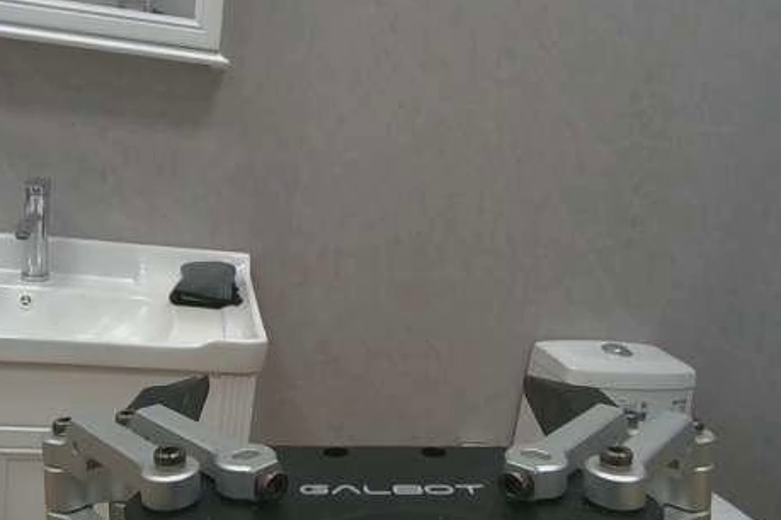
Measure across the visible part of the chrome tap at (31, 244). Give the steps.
Physical size ≈ 19.1 cm
Edges: (31, 281), (33, 177)
Apparent size = √((33 - 31)² + (281 - 177)²) = 104 px
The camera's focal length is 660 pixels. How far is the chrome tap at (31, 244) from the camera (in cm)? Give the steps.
Distance from the camera = focal length × physical size / apparent size = 660 × 19.1 / 104 = 121.2 cm
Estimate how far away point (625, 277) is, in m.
1.511
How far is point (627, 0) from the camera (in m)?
1.385
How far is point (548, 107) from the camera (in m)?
1.400
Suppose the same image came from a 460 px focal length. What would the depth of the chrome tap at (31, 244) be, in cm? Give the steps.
Distance from the camera = focal length × physical size / apparent size = 460 × 19.1 / 104 = 84.5 cm
